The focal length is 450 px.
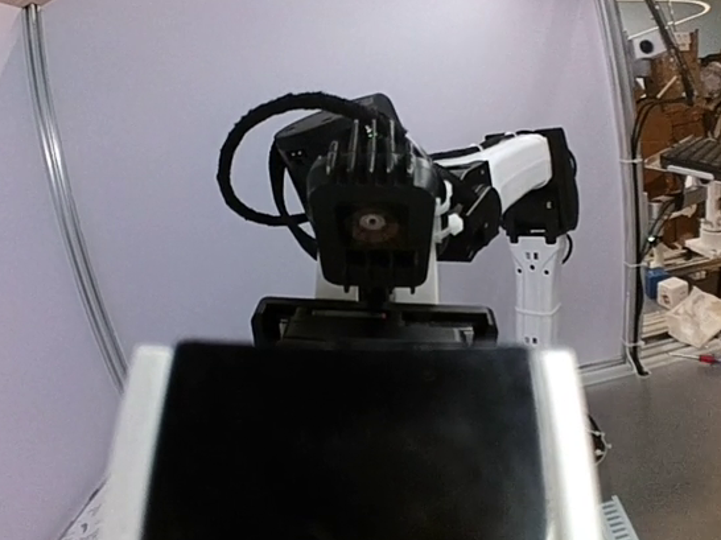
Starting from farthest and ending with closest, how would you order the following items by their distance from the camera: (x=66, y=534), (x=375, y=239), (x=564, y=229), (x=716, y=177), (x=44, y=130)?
(x=44, y=130)
(x=66, y=534)
(x=716, y=177)
(x=564, y=229)
(x=375, y=239)

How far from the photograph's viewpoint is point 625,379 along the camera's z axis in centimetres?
70.8

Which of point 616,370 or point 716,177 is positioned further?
point 616,370

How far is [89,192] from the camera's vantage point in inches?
29.57

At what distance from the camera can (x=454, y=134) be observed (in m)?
0.675

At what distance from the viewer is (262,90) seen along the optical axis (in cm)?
67.7

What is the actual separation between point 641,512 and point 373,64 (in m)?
0.743

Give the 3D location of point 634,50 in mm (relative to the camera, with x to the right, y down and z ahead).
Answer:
(447, -351, 579)

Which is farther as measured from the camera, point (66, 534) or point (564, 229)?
point (66, 534)

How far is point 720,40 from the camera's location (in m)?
2.766

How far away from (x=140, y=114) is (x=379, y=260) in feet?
2.394

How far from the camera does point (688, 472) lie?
464 millimetres

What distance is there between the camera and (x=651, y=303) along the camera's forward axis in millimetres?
916

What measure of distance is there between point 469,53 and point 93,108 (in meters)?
0.675

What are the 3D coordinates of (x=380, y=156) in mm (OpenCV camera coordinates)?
(6, -32, 123)

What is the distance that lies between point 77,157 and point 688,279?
1.505 m

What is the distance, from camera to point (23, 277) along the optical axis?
2.067 feet

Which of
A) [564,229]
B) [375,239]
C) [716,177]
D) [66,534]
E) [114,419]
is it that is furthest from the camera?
[114,419]

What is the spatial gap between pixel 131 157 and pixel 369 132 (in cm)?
74.6

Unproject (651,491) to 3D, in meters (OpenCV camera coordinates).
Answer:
(0.385, 0.296, 0.462)

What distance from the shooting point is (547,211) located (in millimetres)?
470

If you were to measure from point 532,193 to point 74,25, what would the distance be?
2.792 feet

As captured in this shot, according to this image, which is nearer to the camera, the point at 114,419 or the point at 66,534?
the point at 66,534
